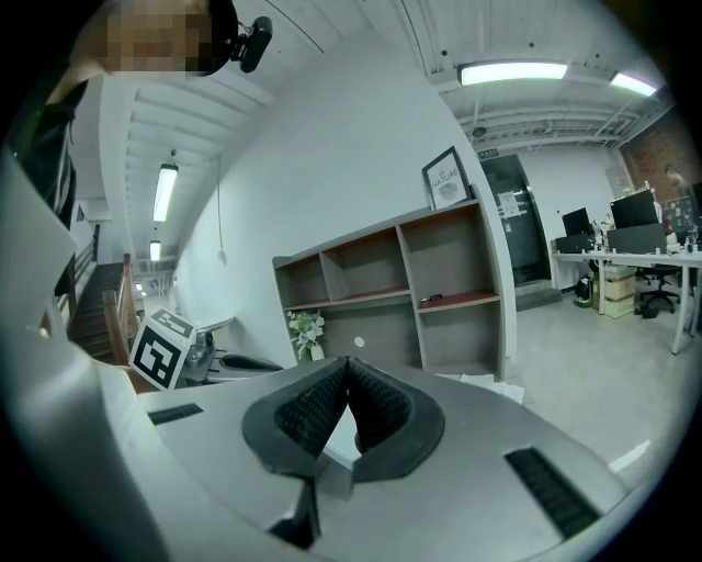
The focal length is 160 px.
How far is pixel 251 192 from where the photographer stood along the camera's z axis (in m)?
1.05

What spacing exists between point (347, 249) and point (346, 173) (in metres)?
0.35

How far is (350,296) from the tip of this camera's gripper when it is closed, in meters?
0.56

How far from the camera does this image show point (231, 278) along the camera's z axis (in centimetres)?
129.3

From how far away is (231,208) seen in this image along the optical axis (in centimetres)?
121.6

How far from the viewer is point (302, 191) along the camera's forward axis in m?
0.81

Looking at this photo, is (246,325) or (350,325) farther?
(246,325)

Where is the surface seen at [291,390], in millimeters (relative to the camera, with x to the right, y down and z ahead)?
(-26, 49, 61)

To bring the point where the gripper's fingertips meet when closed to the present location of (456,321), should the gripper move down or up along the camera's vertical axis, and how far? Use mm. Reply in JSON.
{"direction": "down", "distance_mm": 112}

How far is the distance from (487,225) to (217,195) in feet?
7.21

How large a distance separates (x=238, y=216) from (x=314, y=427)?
153.8cm

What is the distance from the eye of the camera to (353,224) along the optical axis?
69.6 centimetres

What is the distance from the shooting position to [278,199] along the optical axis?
910 mm

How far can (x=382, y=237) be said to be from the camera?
0.63 meters

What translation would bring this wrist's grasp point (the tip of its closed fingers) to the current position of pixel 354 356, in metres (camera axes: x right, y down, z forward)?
(0.020, 0.338, 0.659)

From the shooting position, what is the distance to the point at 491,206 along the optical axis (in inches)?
17.53

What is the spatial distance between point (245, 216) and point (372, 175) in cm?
102.8

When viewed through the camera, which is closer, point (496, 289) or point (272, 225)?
point (496, 289)

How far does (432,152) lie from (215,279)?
2124mm

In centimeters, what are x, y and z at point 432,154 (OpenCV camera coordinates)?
(30.7, -46.8, 51.0)

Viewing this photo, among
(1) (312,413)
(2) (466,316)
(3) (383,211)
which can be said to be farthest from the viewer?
(3) (383,211)

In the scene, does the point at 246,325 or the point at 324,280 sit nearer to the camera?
the point at 324,280

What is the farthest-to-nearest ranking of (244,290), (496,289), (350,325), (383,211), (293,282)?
1. (244,290)
2. (293,282)
3. (350,325)
4. (383,211)
5. (496,289)

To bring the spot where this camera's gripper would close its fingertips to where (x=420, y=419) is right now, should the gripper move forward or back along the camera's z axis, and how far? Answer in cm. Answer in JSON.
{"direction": "back", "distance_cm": 6.4}

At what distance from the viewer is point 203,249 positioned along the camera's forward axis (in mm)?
1665

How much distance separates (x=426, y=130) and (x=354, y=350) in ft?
3.36

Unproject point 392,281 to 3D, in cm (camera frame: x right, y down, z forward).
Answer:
(15.9, 2.0, 64.8)
